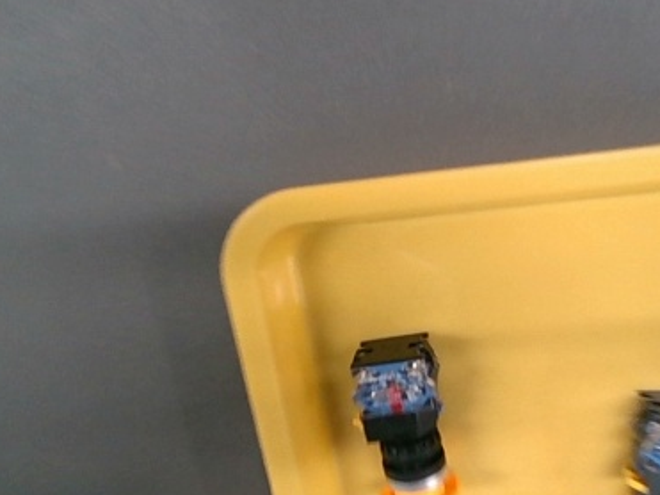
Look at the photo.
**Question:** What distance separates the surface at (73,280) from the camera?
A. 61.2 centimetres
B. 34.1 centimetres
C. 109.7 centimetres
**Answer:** B

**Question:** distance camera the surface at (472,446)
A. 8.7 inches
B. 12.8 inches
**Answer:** B

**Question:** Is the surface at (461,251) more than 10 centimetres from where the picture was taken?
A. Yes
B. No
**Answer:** A

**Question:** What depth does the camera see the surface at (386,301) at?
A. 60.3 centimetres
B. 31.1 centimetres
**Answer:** B

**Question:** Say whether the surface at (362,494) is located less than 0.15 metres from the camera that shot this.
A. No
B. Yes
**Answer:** A

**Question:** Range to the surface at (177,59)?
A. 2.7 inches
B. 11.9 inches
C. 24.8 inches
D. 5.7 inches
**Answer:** B

